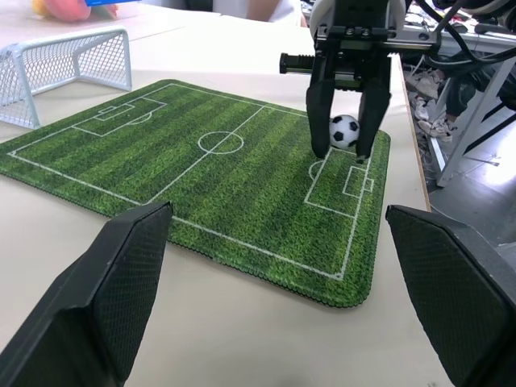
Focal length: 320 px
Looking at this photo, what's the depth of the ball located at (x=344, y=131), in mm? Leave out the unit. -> 223
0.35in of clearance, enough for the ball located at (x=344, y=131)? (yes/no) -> No
